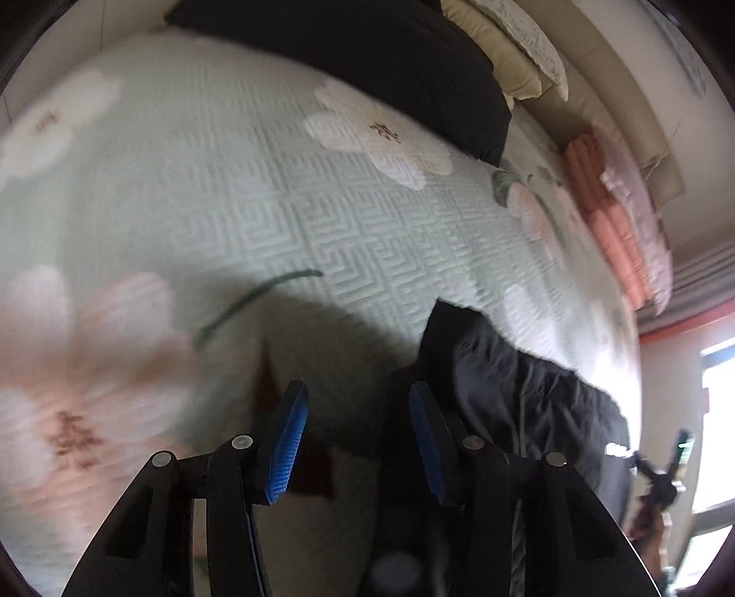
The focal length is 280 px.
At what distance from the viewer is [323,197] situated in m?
0.205

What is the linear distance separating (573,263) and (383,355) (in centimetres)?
50.6

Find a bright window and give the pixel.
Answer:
(716,436)

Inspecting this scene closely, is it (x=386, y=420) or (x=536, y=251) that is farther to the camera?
(x=536, y=251)

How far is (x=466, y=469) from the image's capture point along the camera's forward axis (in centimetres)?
6.8

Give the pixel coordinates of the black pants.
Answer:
(528,394)

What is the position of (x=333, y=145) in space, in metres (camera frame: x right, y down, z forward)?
(-0.026, -0.156, 0.230)

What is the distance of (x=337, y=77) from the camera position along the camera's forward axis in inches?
10.99

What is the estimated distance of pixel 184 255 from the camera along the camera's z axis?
14.6 centimetres

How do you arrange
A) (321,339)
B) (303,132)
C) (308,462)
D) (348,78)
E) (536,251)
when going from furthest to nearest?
(536,251)
(348,78)
(303,132)
(321,339)
(308,462)

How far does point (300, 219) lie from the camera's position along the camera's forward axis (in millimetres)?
191

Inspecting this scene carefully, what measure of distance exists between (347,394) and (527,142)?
0.860 meters

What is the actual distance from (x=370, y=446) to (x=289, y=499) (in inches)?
2.45

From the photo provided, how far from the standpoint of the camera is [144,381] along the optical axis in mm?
117

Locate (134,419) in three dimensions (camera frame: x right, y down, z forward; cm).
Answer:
(-12.1, 5.6, 10.7)

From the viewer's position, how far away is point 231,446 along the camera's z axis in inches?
2.80

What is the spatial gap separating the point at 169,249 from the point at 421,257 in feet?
0.632

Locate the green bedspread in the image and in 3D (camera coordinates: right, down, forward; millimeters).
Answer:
(275,220), at (-59, -64, 181)

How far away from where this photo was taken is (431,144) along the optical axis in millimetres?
314

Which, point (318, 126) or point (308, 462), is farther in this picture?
point (318, 126)
